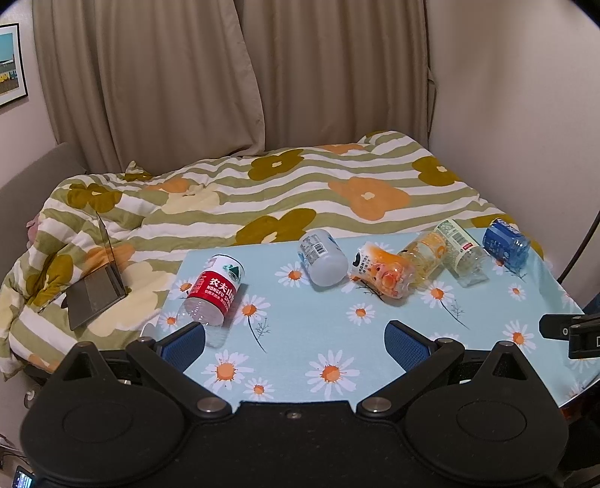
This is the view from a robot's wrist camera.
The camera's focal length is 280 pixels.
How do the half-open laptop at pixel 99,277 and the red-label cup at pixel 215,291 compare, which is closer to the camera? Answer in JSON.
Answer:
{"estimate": "red-label cup"}
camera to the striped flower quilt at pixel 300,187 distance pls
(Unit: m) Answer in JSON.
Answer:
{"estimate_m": 0.998}
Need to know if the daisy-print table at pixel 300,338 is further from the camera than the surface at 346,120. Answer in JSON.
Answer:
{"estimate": false}
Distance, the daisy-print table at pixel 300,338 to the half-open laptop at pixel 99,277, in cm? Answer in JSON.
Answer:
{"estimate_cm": 79.8}
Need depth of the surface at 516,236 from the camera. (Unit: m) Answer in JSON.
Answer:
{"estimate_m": 0.387}
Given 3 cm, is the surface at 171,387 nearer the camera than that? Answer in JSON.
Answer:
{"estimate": false}
